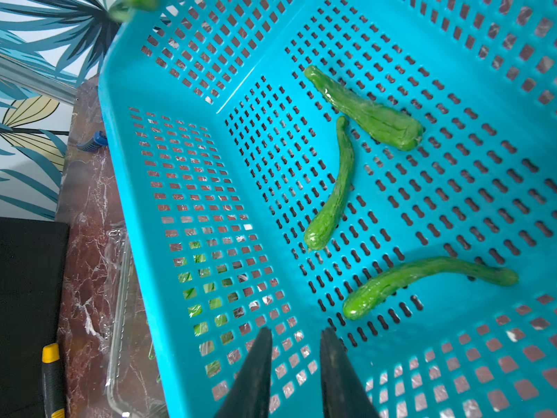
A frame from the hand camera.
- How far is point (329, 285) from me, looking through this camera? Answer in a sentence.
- Looking through the camera, point (329, 285) is about 19.1cm away.
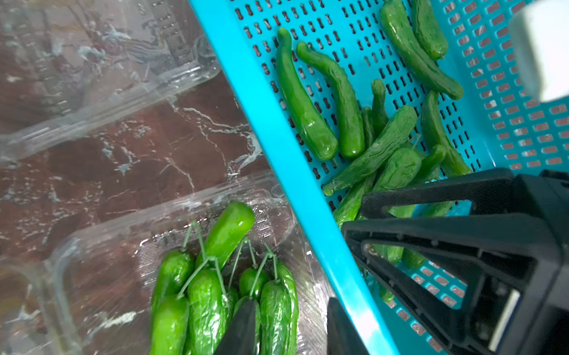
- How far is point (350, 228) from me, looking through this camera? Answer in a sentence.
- Looking through the camera, point (350, 228) is about 14.5cm away.
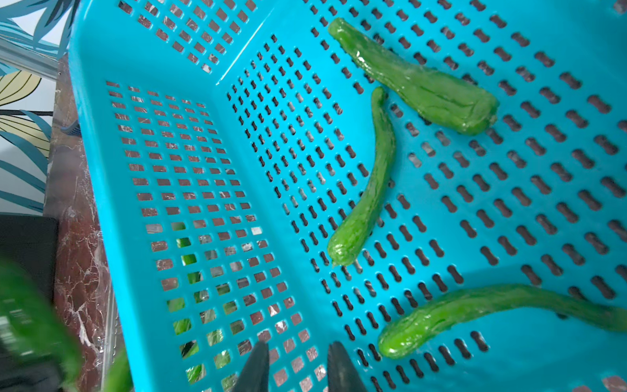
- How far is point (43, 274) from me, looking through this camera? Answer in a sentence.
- Looking through the camera, point (43, 274) is about 40.4cm away.
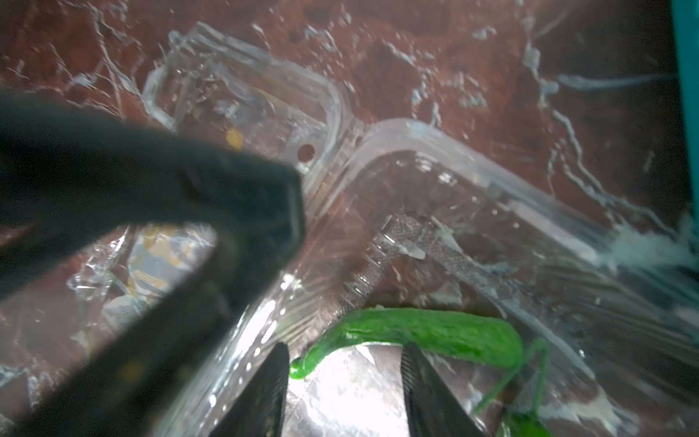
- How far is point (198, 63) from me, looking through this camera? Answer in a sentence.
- Looking through the camera, point (198, 63) is about 15.0cm away.
